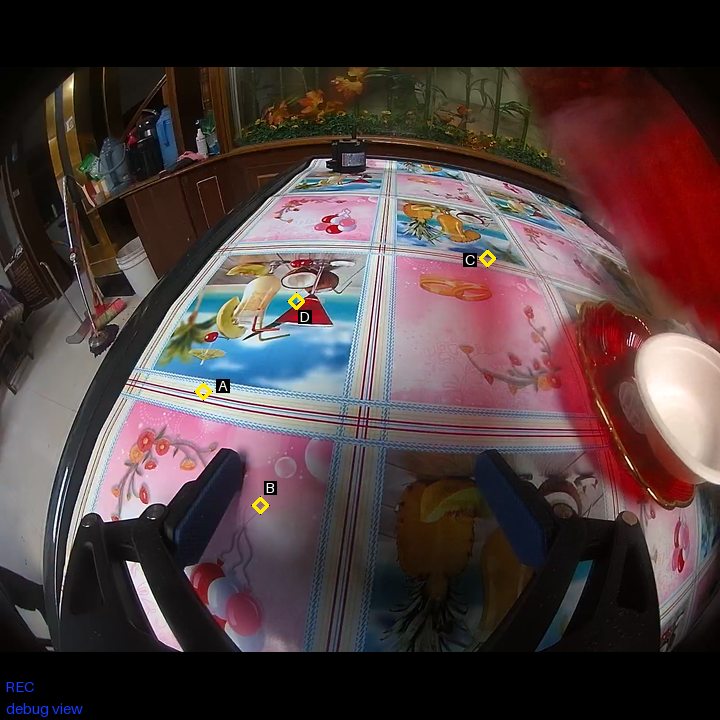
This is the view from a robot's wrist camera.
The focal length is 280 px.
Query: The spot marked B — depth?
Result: roughly 9.8 cm
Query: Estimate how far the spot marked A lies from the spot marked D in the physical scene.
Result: roughly 8.0 cm
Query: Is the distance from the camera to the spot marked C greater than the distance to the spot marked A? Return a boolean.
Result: true
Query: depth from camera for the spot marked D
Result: roughly 17.0 cm
